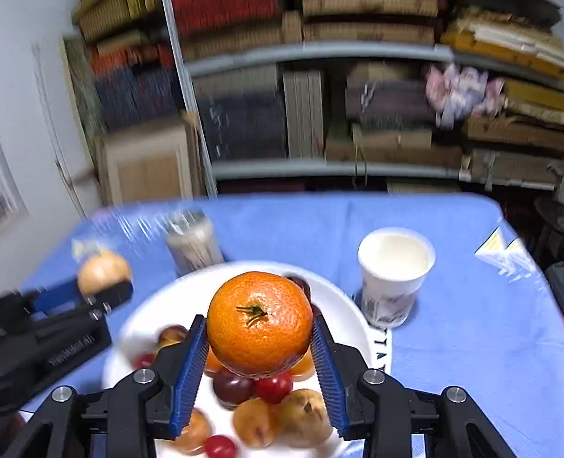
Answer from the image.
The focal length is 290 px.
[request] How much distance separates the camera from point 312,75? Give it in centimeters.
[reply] 106.6 cm
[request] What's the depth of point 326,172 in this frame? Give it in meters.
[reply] 1.243 m
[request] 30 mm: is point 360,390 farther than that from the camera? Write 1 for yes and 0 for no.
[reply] 1
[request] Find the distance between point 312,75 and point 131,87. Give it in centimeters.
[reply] 93.1 cm
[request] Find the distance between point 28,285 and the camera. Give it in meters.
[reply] 0.391 m
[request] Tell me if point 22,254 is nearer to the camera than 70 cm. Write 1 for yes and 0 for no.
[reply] 0
